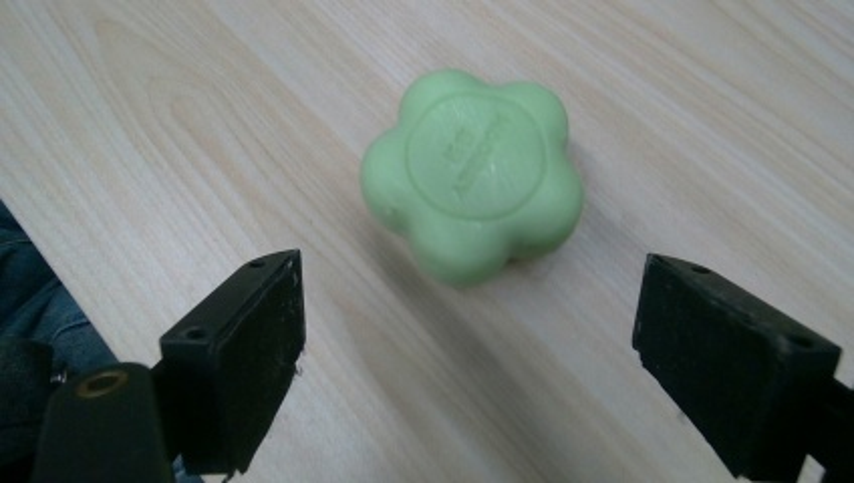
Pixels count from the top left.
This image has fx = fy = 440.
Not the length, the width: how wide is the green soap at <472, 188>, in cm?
6.0 cm
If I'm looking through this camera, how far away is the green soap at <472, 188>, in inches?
4.6 in
